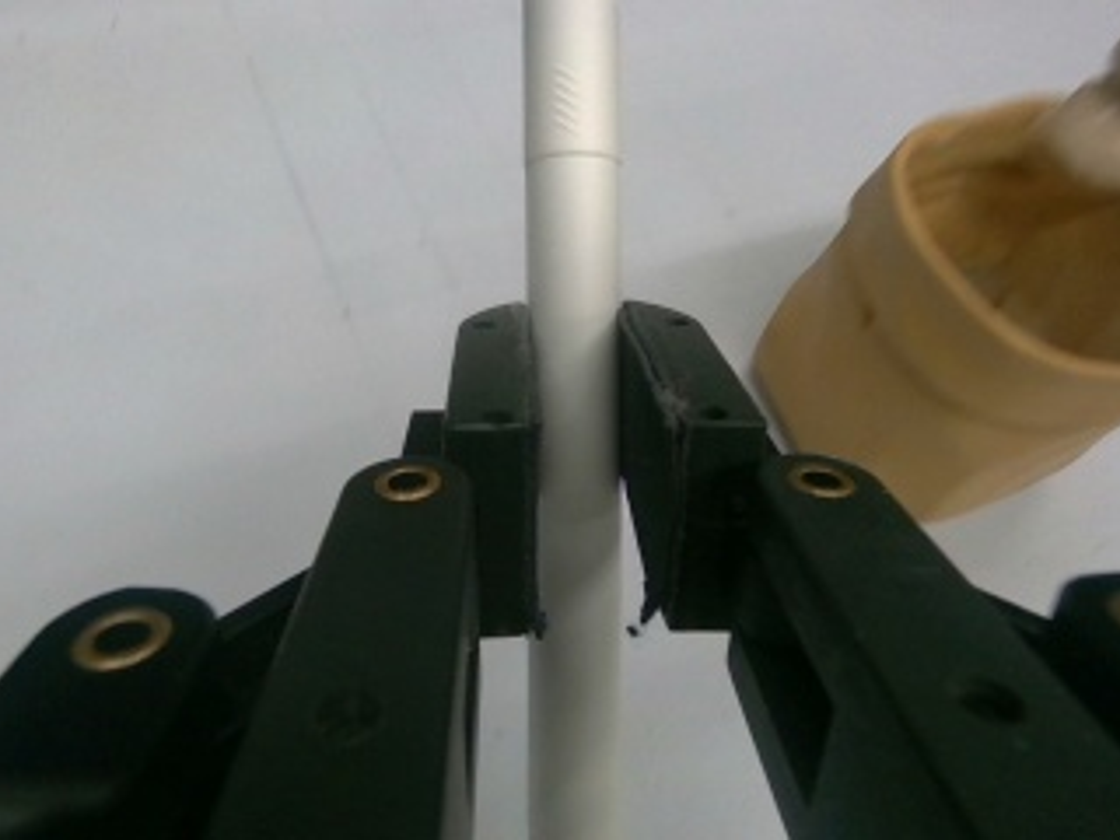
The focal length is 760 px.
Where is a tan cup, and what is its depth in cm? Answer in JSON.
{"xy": [960, 348], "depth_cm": 13.0}
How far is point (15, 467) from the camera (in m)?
0.170
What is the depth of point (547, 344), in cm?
10.9
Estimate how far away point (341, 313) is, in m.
0.200
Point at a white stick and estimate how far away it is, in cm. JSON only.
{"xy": [579, 169], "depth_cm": 10.8}
